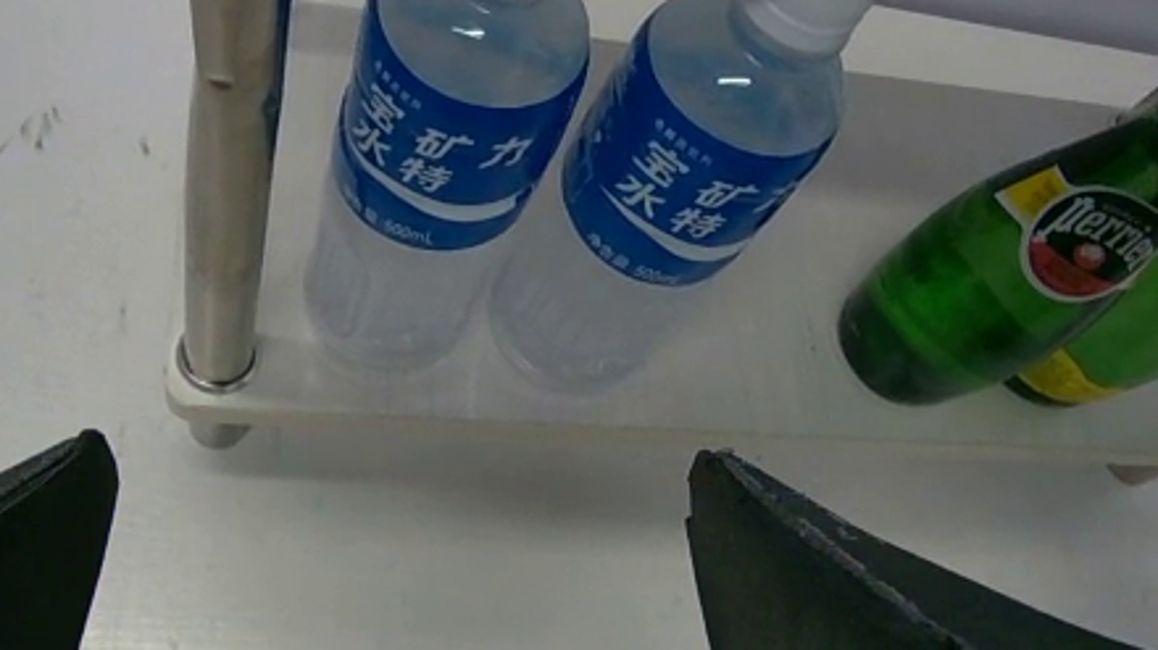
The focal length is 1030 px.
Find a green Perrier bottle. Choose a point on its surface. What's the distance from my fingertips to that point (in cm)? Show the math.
Where the fingertips would meet: pixel (397, 469), depth ≈ 14.9 cm
Green Perrier bottle: pixel (1035, 248), depth ≈ 34.5 cm
Forward = object depth - fingertip depth = 34.5 - 14.9 = 19.6 cm
Right of the fingertips ≈ 20.8 cm
Down from the fingertips ≈ -5.1 cm
Straight-line distance = sqrt(forward^2 + right^2 + down^2) = sqrt(19.6^2 + 20.8^2 + (-5.1)^2) = 29.0 cm
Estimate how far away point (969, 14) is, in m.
0.654
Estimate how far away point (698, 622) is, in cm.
44.6
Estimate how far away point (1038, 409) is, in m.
0.450
